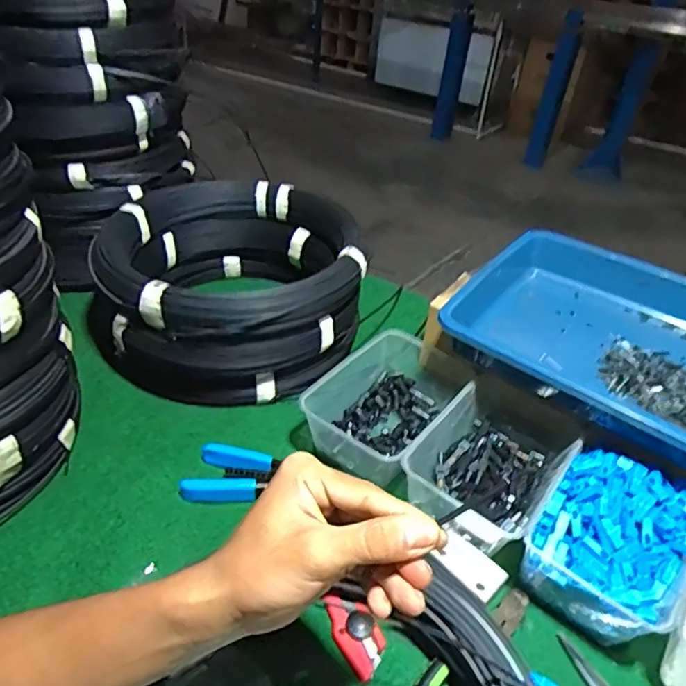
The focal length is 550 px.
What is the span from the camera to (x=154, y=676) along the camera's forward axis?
0.986 ft

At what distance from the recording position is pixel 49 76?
626 mm

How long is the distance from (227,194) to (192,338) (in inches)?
11.03

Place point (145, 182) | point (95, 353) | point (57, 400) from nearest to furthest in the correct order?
point (57, 400)
point (95, 353)
point (145, 182)

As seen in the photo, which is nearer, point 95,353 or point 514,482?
point 514,482

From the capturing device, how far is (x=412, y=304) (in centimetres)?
85.2

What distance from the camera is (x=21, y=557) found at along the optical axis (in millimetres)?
461

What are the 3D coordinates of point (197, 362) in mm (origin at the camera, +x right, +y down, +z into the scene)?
(-155, 20, 587)

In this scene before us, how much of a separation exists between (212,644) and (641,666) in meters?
0.353

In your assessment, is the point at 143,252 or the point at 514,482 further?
the point at 143,252

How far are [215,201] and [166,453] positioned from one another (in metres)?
0.358

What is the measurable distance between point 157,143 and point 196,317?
0.359 m

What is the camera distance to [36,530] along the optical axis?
482 mm

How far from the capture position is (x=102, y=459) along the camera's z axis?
546mm

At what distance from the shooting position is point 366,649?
0.416 meters

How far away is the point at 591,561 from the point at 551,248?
388mm

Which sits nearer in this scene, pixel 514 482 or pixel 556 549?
pixel 556 549

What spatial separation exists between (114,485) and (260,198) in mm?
418

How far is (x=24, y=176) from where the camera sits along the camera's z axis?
0.433 meters

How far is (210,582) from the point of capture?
0.918 ft

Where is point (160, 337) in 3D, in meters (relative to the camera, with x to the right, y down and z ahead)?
(-0.190, -0.006, 0.573)

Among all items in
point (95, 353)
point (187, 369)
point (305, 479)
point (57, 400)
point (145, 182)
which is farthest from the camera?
point (145, 182)

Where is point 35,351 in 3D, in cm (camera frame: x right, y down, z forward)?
(-26.3, 0.7, 46.8)
